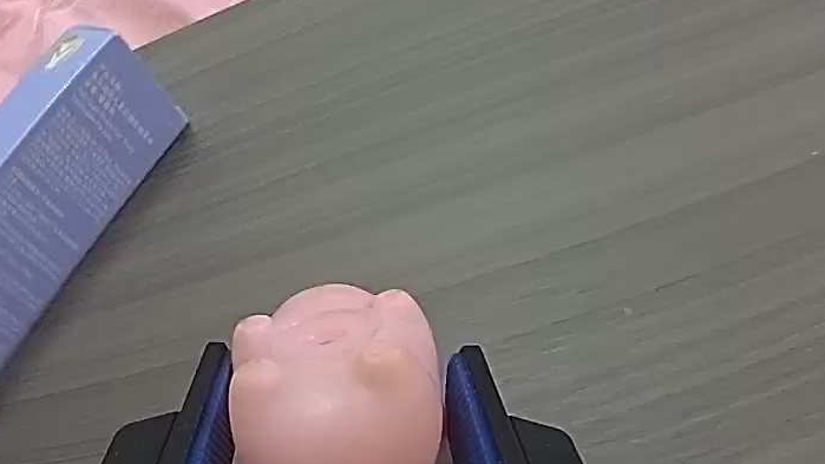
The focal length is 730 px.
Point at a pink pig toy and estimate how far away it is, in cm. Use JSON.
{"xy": [339, 374], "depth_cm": 9.4}
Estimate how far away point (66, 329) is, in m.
0.201
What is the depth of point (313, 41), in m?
0.240
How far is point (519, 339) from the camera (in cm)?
14.6
